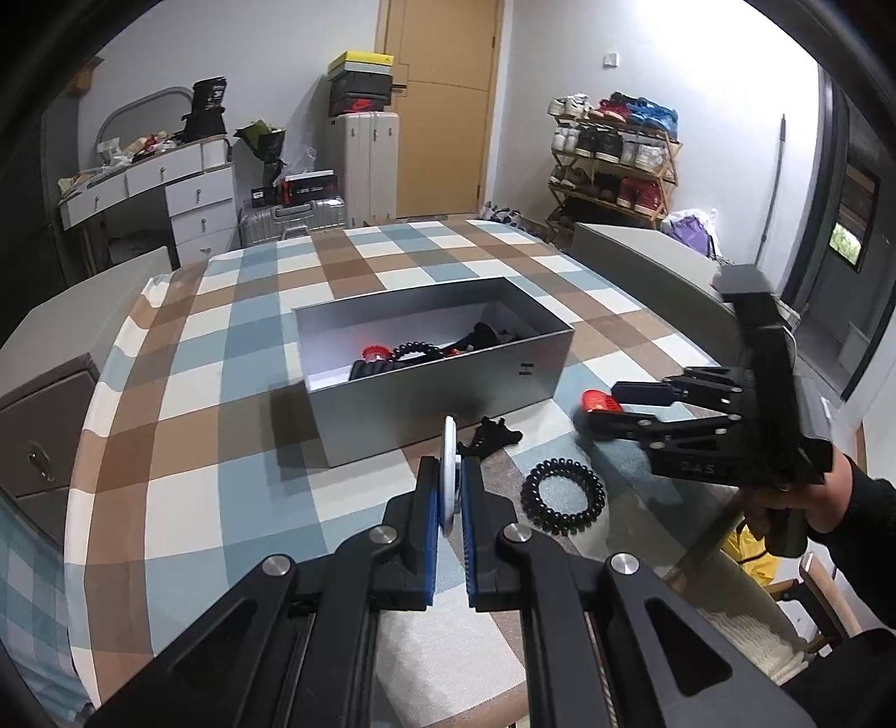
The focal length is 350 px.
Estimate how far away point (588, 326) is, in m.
0.367
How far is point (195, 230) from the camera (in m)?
1.170
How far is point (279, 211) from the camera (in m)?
1.170
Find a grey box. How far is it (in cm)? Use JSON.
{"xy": [381, 413], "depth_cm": 19.4}
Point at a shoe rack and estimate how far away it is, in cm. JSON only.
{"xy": [667, 175], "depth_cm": 112.8}
